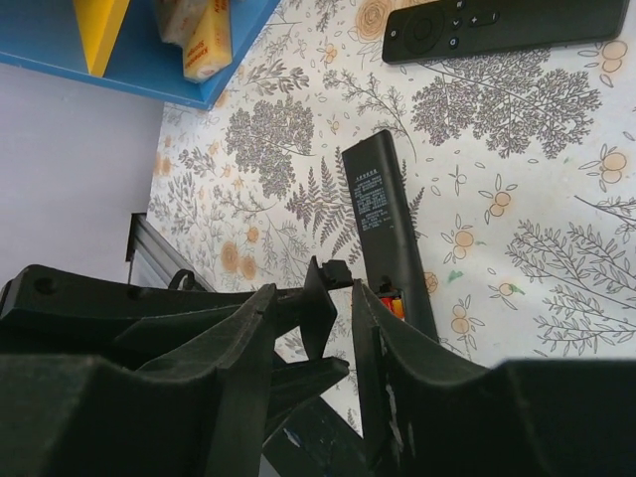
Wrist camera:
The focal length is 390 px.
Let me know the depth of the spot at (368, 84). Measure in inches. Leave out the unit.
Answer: 12.8
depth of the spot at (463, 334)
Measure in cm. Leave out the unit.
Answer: 27.2
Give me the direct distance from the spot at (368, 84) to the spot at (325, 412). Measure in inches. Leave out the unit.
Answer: 11.8
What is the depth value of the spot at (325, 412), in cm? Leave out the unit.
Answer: 37.0
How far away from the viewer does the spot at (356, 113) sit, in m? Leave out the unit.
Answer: 0.333
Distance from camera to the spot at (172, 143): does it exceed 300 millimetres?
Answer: Yes
